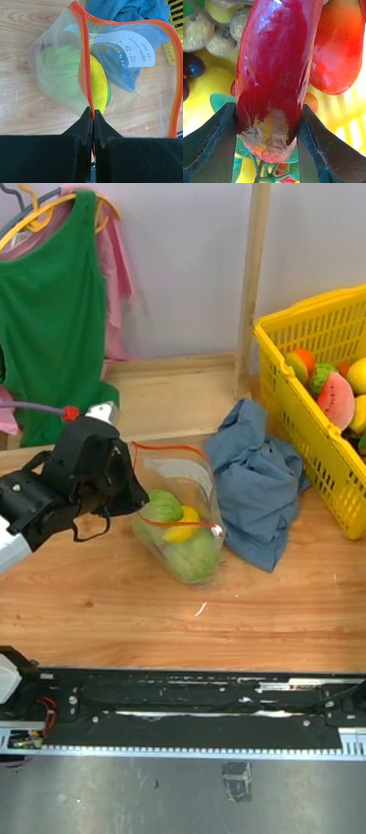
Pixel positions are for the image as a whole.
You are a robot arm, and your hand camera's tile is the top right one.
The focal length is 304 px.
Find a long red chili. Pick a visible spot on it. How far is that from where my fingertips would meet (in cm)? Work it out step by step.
Where the fingertips would meet: pixel (267, 111), depth: about 14.9 cm
Long red chili: pixel (282, 12), depth: about 10.1 cm
Ahead = object depth - fingertip depth = 10.1 - 14.9 = -4.8 cm
Right of the fingertips: about 0.7 cm
Down from the fingertips: about -3.9 cm
Total distance = sqrt(ahead^2 + right^2 + down^2) = sqrt((-4.8)^2 + 0.7^2 + (-3.9)^2) = 6.2 cm
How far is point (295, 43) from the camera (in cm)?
10.7
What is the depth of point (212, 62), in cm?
25.8
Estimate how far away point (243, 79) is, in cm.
11.9
